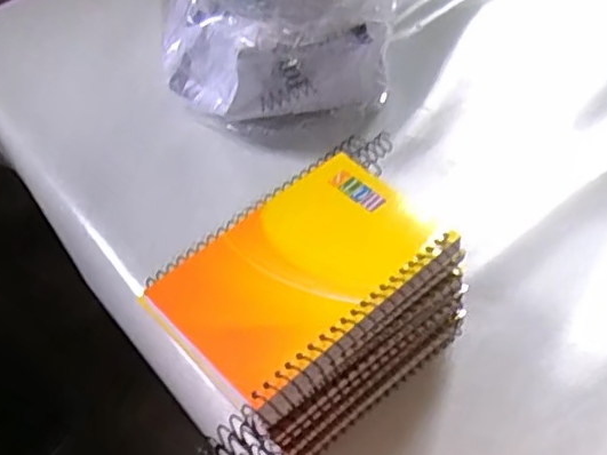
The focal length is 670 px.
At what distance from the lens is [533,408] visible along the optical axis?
0.36 metres

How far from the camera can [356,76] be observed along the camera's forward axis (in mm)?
478

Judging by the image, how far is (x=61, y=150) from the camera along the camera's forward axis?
0.50m

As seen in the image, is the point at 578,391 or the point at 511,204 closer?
the point at 578,391

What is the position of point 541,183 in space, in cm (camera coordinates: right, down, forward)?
(16.3, -3.0, 47.2)

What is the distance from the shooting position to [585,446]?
0.34 m

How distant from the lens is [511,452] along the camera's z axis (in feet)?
1.13

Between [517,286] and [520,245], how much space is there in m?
0.03

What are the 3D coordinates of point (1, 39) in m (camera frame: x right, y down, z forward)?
(-0.265, -0.165, 0.578)

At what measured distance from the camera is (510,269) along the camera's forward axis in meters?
0.42

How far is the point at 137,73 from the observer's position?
0.55 m

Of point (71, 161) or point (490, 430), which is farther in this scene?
point (71, 161)

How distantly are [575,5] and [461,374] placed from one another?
0.41m

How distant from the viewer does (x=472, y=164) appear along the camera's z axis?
1.574ft

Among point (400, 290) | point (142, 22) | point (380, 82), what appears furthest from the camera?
point (142, 22)

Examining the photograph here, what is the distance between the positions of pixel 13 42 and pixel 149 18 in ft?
0.39

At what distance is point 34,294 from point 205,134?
698mm

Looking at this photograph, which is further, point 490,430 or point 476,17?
point 476,17

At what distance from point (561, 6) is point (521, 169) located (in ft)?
0.75

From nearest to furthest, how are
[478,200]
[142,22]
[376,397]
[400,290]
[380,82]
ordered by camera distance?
[400,290] < [376,397] < [478,200] < [380,82] < [142,22]

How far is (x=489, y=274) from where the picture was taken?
1.379ft

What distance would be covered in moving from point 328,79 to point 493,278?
173 millimetres

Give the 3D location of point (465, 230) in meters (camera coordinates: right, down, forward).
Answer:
(0.105, 0.002, 0.440)
